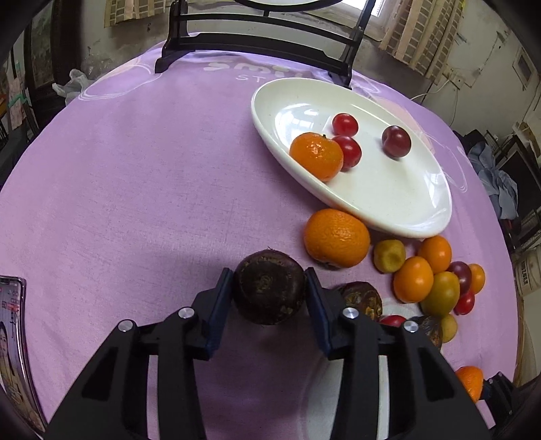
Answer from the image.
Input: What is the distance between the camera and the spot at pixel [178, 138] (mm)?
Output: 174 mm
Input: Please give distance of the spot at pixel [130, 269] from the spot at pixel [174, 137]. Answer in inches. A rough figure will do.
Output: 5 in
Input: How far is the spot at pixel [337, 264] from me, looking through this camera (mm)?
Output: 120 mm
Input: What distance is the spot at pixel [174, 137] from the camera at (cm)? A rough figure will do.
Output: 17 cm
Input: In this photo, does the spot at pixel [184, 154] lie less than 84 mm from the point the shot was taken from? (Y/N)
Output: N
